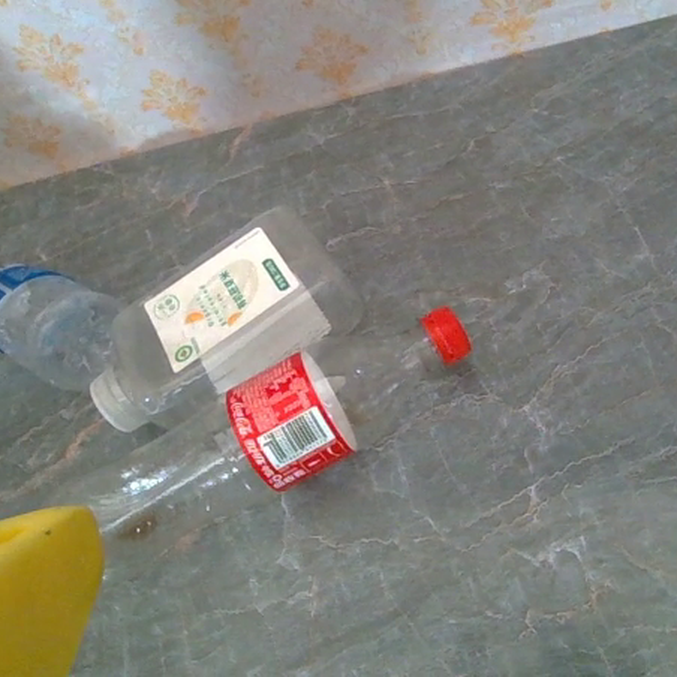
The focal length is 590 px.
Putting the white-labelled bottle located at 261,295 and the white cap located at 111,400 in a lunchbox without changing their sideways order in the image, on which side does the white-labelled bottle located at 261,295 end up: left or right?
Right.
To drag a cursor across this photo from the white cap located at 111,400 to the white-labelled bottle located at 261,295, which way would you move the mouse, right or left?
Right.
